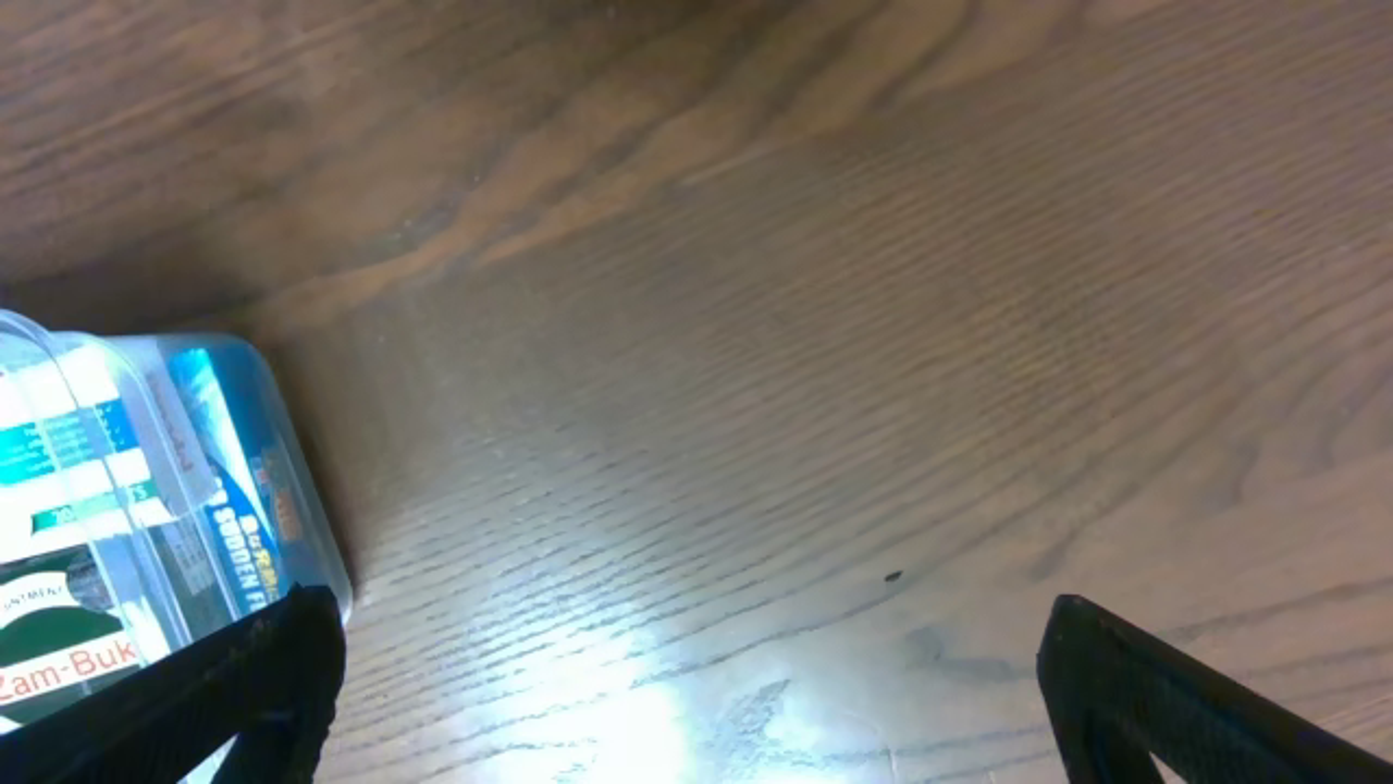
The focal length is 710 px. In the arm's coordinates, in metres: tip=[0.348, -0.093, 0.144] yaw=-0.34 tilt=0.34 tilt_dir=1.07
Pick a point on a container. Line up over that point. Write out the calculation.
Container: pixel (162, 512)
Spot straight below the gripper: (669, 445)
Offset right in the picture: about -0.141 m
Offset up in the picture: about -0.009 m
Picture right, in the arm's axes = (cos(yaw), sin(yaw)) = (cos(-0.34), sin(-0.34)) = (0.943, -0.333)
Picture up, in the arm's axes = (-sin(yaw), cos(yaw)) = (0.333, 0.943)
Move = offset right * picture right + offset up * picture up = -0.141 * (0.943, -0.333) + (-0.009) * (0.333, 0.943) = (-0.136, 0.038) m
Target = tip + move = (0.348, -0.093) + (-0.136, 0.038) = (0.212, -0.055) m
Distance to move = sqrt((-0.136)^2 + 0.038^2) = 0.141 m
Lined up before the move (within 0.02 m)? 0.141 >= 0.02, so no
